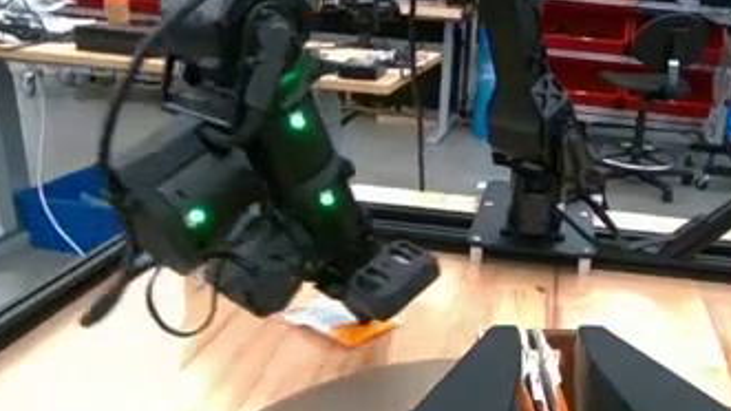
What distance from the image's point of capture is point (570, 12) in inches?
142.66

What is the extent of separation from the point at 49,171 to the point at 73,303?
2886mm

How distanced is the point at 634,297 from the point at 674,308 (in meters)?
0.038

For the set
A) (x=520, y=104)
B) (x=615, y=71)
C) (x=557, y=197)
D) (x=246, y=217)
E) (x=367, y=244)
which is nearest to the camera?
(x=246, y=217)

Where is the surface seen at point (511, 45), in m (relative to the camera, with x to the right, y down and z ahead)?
(0.125, -0.137, 0.605)

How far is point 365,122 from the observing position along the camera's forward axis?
403.6 centimetres

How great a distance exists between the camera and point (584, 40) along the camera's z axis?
355.8cm

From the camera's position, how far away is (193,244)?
41.3 cm

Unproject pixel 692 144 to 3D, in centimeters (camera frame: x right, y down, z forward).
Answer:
(165.7, -31.4, 343.2)

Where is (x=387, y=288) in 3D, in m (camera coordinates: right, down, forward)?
(0.015, 0.052, 0.455)

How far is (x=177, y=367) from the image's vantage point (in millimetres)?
524

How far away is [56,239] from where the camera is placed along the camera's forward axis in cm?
269.1

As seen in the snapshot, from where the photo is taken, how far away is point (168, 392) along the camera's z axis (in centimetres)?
49.5

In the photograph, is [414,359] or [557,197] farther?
[557,197]

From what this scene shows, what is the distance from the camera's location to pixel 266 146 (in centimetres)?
44.2

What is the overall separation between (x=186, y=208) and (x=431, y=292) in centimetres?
28.2

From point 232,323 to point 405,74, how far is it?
5.193ft

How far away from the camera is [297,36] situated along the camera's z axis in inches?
16.65

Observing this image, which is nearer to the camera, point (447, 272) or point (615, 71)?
point (447, 272)

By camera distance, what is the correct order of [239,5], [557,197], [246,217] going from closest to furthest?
1. [239,5]
2. [246,217]
3. [557,197]

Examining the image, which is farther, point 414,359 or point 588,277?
point 588,277

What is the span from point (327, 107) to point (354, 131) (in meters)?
1.568

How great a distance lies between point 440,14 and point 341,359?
10.240 ft
